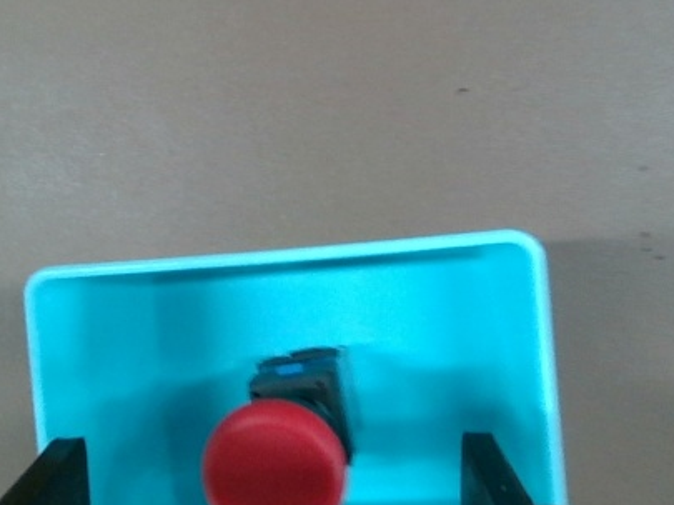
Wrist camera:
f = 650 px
Q1. Right or left: which way to slide the gripper toward the blue bin seen at <143, 349>?
A1. Left.

Q2. Tell me the distance from the viewpoint to the blue bin seen at <143, 349>. I need it in centimetres. Round it.
A2. 23 centimeters.

